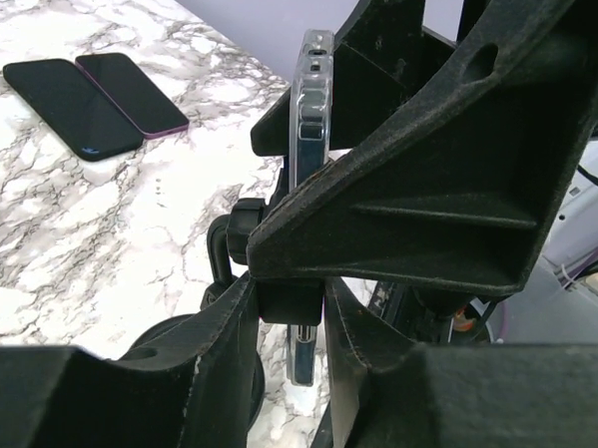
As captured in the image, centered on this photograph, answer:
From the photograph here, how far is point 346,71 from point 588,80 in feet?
0.35

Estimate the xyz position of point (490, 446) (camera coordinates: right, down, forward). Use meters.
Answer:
(0.015, 0.017, 0.029)

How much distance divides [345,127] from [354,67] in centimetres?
2.7

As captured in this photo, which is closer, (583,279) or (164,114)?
(164,114)

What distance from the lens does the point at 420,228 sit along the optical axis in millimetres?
112

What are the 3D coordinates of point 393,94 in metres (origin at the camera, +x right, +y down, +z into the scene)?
(0.043, -0.059, 0.177)

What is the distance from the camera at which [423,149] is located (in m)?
0.10

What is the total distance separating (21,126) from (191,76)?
252 millimetres

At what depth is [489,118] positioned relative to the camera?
0.09 meters

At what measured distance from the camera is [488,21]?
0.08 meters

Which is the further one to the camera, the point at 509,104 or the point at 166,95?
the point at 166,95

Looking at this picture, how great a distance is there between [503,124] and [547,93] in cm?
1.1

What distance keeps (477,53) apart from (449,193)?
0.119 feet

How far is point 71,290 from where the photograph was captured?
0.32 metres

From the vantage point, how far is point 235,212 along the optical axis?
159 millimetres

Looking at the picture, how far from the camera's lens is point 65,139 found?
0.41 meters

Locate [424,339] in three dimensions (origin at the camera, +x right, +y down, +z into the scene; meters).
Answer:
(0.147, 0.135, 0.450)

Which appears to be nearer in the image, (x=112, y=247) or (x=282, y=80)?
(x=112, y=247)

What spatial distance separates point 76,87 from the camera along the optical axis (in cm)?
45.3

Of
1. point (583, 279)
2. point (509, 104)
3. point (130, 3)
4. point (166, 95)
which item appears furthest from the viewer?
point (583, 279)

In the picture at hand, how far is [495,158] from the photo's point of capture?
9.9cm

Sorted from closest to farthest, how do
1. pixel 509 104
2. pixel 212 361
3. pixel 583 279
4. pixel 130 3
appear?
pixel 212 361 → pixel 509 104 → pixel 130 3 → pixel 583 279

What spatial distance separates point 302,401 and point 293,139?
30.1 cm
